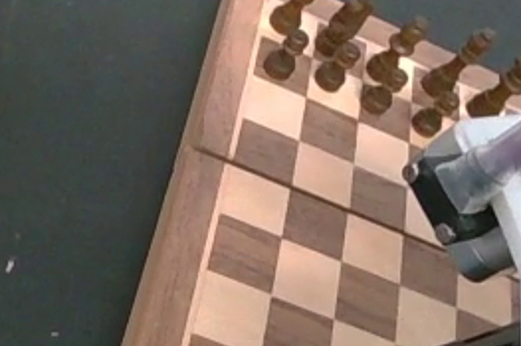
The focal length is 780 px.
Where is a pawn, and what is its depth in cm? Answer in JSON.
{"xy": [280, 62], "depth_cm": 39.6}
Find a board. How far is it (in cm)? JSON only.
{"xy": [298, 273], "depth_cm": 34.4}
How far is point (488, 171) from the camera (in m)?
0.197
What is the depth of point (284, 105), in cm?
39.3
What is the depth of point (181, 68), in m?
0.417
